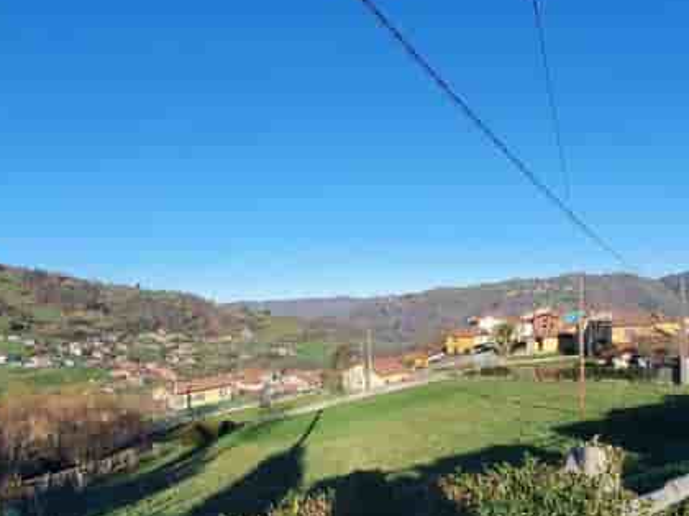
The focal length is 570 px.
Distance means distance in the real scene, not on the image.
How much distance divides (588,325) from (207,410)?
4072cm

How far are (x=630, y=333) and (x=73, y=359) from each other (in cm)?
6221

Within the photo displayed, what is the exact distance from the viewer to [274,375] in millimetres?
70403

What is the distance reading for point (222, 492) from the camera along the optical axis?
17.2 metres

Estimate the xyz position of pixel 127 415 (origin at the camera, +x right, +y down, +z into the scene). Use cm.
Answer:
(-1507, 1117, 3940)

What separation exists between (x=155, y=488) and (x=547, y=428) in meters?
15.3

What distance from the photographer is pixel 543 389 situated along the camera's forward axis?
30.4 m

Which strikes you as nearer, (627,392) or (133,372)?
(627,392)

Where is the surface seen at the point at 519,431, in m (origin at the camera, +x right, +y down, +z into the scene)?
(5.72, 5.75, 18.00)

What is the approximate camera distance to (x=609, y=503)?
3.40 metres

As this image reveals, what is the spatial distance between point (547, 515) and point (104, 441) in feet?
126

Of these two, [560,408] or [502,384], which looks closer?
[560,408]

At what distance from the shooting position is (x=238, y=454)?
24.7 metres

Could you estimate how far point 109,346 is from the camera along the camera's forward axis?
73.3 meters

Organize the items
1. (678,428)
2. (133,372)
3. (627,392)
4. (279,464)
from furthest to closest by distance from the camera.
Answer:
1. (133,372)
2. (627,392)
3. (279,464)
4. (678,428)

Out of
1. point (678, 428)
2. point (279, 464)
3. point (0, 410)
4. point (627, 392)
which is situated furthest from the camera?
point (0, 410)

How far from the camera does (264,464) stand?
21.0 meters

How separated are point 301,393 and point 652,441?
4997cm

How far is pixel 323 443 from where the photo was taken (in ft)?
73.6

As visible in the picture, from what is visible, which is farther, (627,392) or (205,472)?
(627,392)

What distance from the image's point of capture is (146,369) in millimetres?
64157

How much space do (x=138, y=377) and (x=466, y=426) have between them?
45.7 meters

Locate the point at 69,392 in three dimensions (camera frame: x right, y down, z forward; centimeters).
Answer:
(-1840, 925, 3832)
